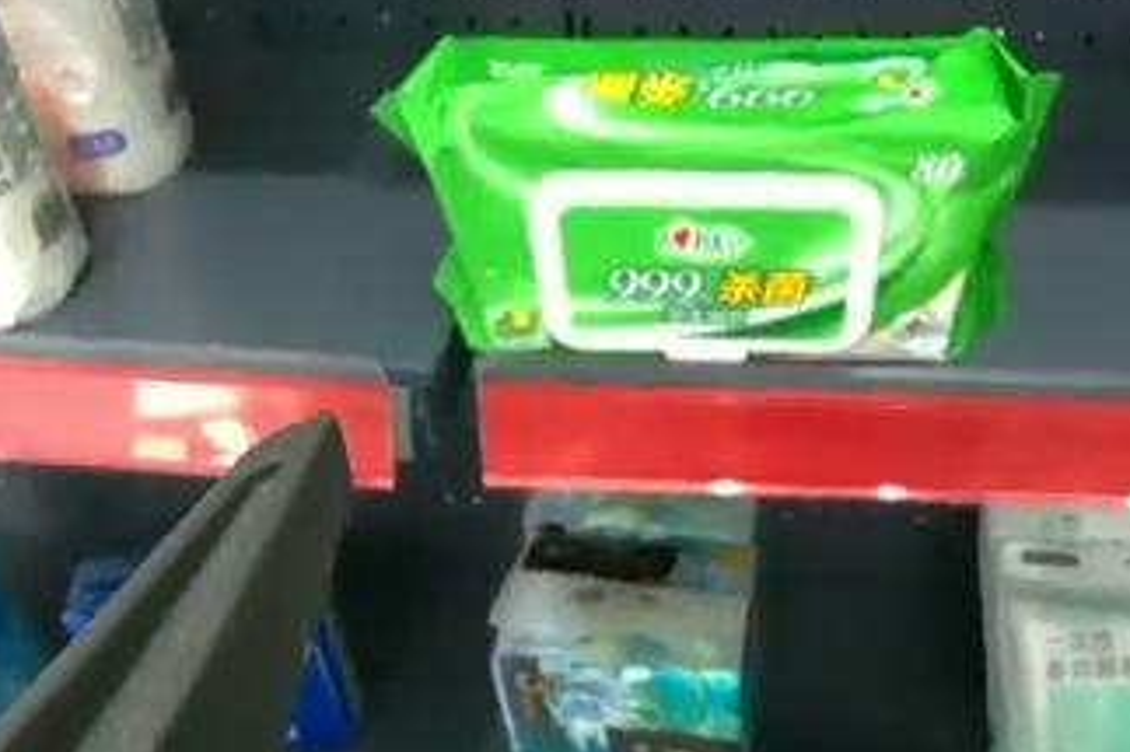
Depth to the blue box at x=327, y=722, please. 754 mm
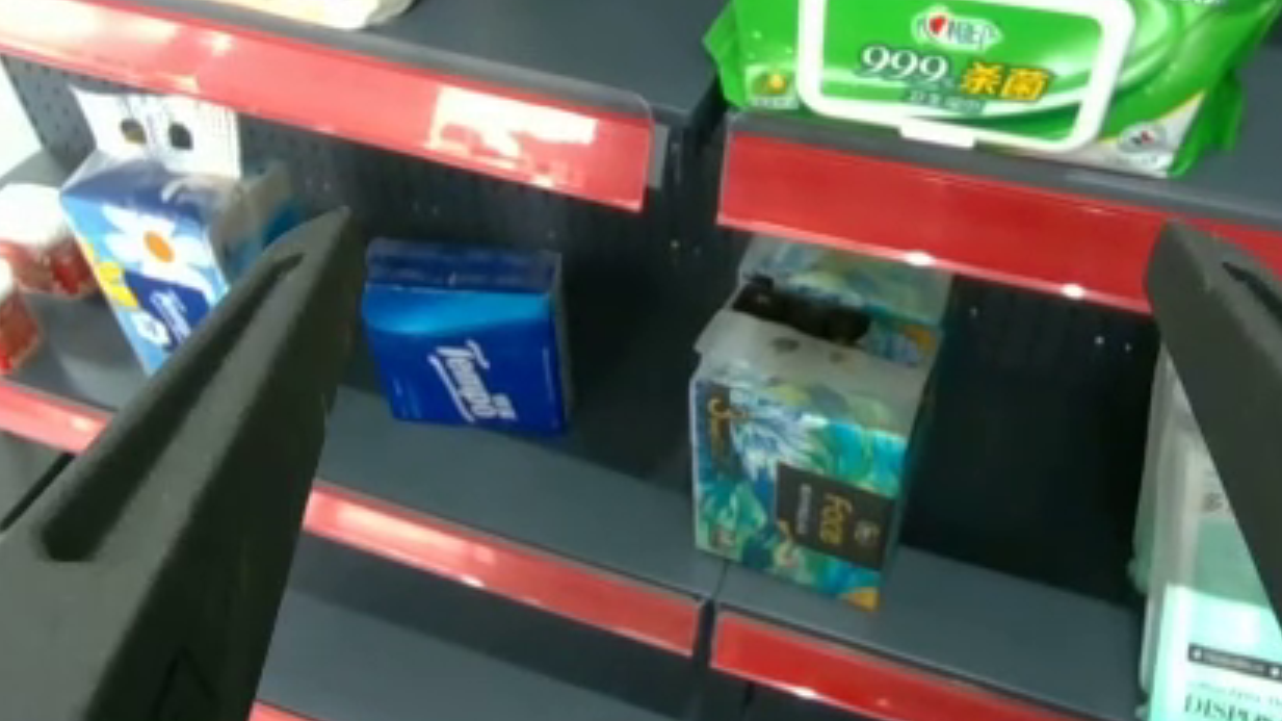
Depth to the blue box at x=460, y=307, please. 728 mm
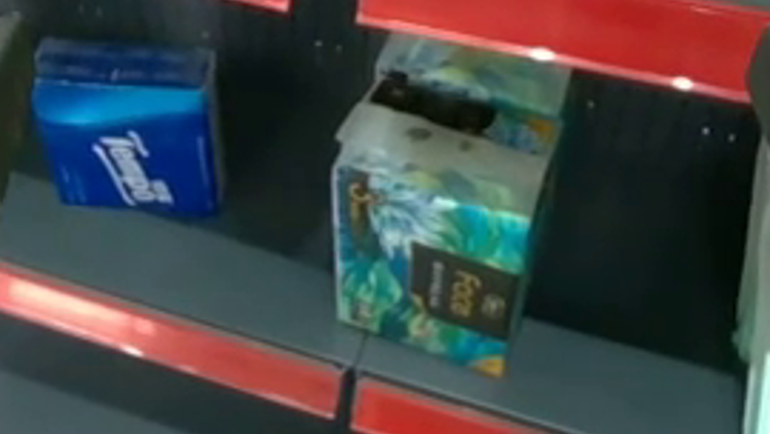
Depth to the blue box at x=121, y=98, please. 729 mm
